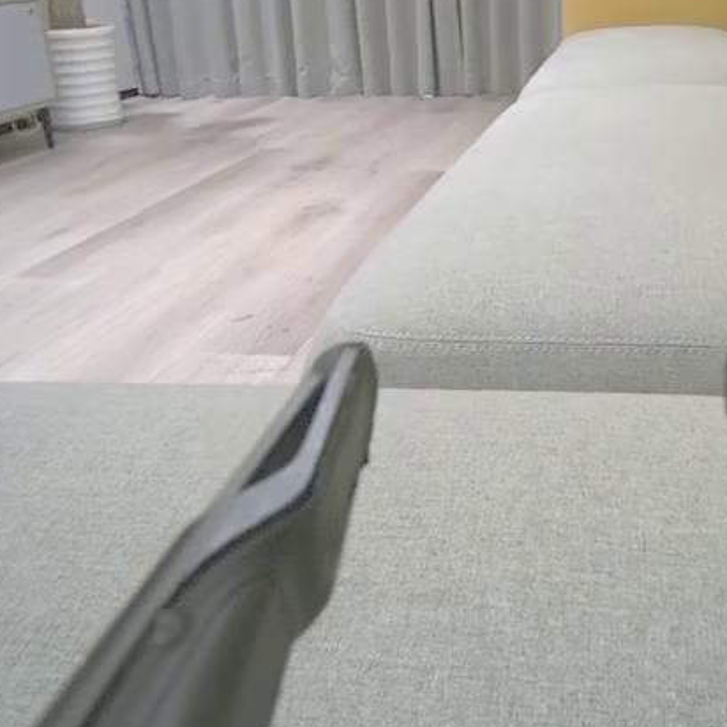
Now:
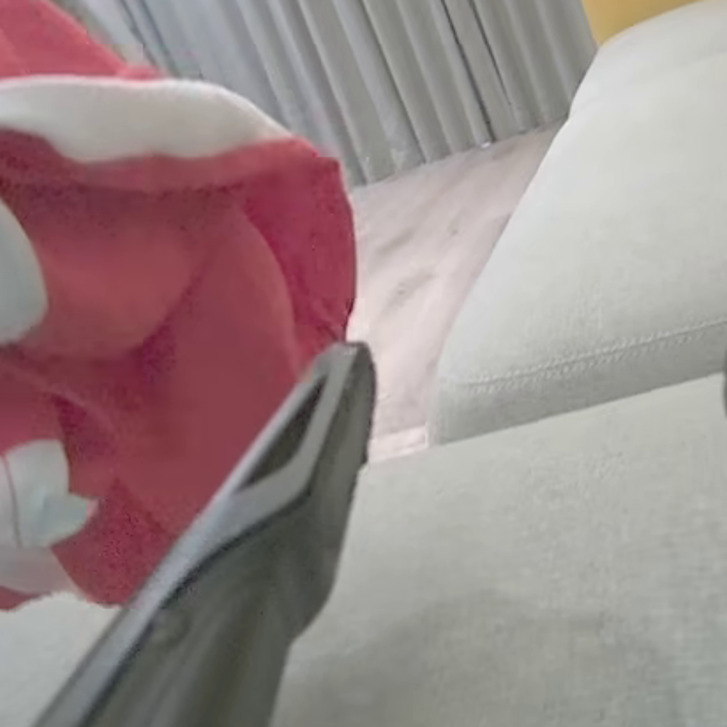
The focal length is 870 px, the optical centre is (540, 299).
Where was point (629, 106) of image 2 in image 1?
[580, 107]
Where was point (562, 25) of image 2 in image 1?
[536, 2]
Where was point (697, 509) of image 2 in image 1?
[552, 515]
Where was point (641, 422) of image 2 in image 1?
[519, 419]
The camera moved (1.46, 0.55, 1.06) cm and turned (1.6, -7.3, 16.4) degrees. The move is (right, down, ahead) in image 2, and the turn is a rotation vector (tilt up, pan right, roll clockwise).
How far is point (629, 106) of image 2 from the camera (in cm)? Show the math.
In image 1: (580, 107)
Lens distortion: small
With the camera's turn undone = (580, 107) rotated by (-1.6, 7.3, -16.4) degrees = (637, 111)
Disparity in x = 637 - 629 = 8 px, too small to triangulate
Depth ~ 134.8 cm
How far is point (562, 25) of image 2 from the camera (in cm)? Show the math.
In image 1: (536, 2)
Lens distortion: small
With the camera's turn undone = (536, 2) rotated by (-1.6, 7.3, -16.4) degrees = (565, 26)
Disparity in x = 565 - 562 = 3 px, too small to triangulate
Depth ~ 357.8 cm
